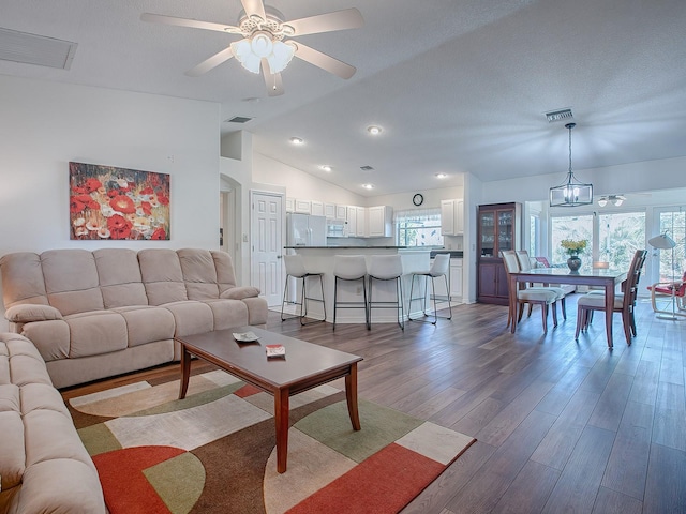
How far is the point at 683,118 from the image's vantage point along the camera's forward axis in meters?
4.37

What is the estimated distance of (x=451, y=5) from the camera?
293cm

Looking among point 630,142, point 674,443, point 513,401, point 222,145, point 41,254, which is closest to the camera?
point 674,443

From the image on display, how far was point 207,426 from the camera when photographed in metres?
2.15

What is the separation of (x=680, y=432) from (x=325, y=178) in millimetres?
6696

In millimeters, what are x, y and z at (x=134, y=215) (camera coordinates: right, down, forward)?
(-2308, -457, 4090)

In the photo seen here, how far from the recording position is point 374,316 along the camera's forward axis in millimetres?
5164

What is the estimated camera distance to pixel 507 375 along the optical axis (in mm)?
3031

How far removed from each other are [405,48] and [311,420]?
11.1ft

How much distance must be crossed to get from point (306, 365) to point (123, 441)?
1.06 meters

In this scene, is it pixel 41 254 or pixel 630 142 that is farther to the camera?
pixel 630 142

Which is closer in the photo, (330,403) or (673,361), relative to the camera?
(330,403)

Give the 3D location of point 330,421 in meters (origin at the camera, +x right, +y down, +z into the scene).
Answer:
(-0.07, 1.00, 2.24)

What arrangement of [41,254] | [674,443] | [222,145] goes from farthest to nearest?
1. [222,145]
2. [41,254]
3. [674,443]

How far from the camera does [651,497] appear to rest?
156 cm

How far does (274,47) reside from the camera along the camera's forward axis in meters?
2.22

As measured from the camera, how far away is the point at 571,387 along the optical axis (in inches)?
109

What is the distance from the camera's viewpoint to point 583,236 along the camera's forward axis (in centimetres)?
834

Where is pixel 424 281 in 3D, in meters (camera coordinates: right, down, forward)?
(1.27, 0.37, 5.74)

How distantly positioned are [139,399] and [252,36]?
8.06ft

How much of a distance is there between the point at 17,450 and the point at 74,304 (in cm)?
248

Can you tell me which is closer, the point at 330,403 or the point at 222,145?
the point at 330,403

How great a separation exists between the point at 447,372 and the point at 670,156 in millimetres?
5147
